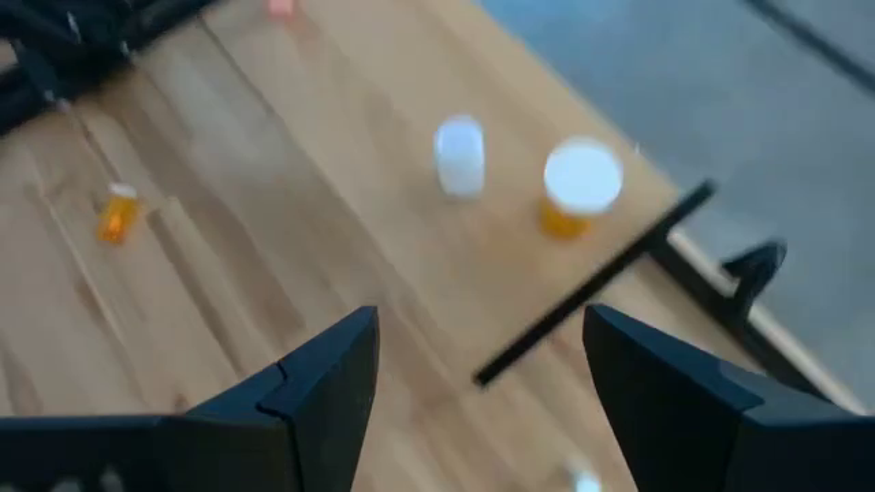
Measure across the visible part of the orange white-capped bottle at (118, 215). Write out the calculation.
True span ~ 6.7 cm
Endpoints: (110, 241), (128, 185)
Span in pixels = sqrt((128 - 110)**2 + (241 - 185)**2) = 59 px
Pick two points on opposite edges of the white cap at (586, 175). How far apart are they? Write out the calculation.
True span ~ 4.3 cm
Endpoints: (544, 175), (621, 175)
Span in pixels = 621 - 544 = 77 px
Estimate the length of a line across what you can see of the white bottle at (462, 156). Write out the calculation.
True span ~ 3.2 cm
Endpoints: (434, 156), (484, 156)
Span in pixels = 484 - 434 = 50 px
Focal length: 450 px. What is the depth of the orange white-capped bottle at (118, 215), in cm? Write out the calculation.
Depth = focal length * true span / span in pixels = 450 * 6.7 / 59 = 51.1 cm
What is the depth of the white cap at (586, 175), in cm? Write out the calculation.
Depth = focal length * true span / span in pixels = 450 * 4.3 / 77 = 25.1 cm
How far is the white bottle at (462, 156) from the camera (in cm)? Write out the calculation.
Depth = focal length * true span / span in pixels = 450 * 3.2 / 50 = 28.8 cm
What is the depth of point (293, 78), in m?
0.373
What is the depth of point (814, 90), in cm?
143.2
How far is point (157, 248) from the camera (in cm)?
49.8
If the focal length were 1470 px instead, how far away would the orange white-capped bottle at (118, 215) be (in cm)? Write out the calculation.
Depth = focal length * true span / span in pixels = 1470 * 6.7 / 59 = 166.9 cm
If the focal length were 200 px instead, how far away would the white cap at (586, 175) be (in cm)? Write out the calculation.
Depth = focal length * true span / span in pixels = 200 * 4.3 / 77 = 11.2 cm
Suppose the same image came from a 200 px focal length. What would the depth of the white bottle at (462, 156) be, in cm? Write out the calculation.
Depth = focal length * true span / span in pixels = 200 * 3.2 / 50 = 12.8 cm
